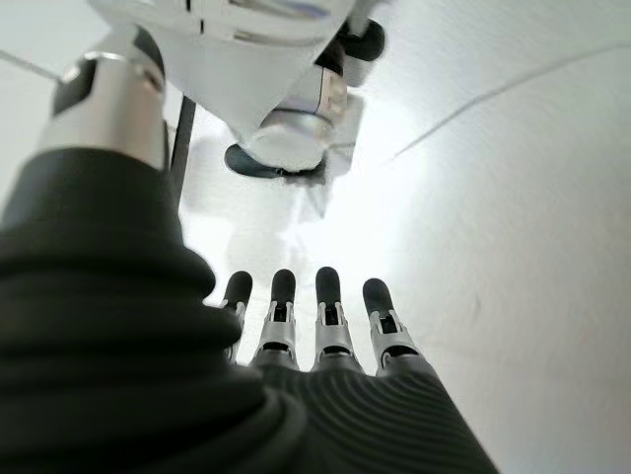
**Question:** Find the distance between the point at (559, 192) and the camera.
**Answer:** Roughly 54.2 cm.

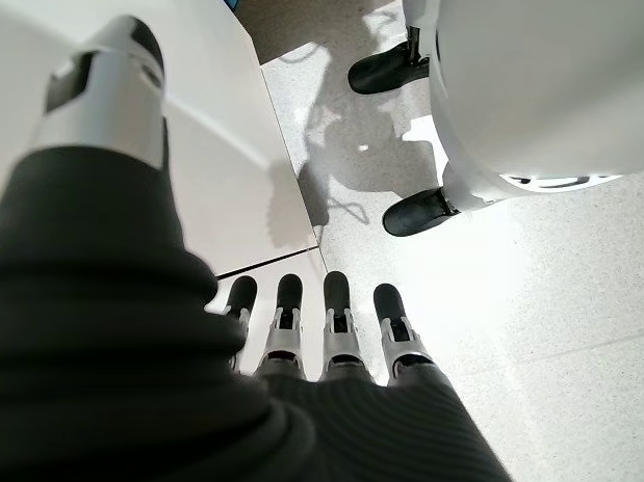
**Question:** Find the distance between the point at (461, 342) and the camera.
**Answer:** Roughly 60.7 cm.

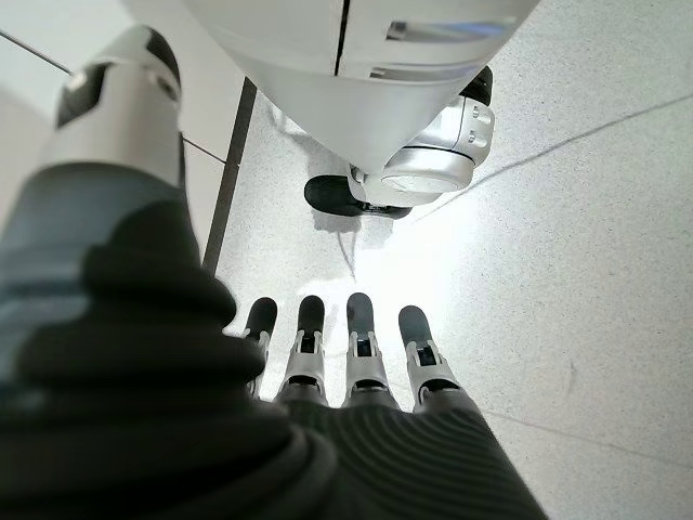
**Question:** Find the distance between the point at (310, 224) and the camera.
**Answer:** Roughly 60.4 cm.

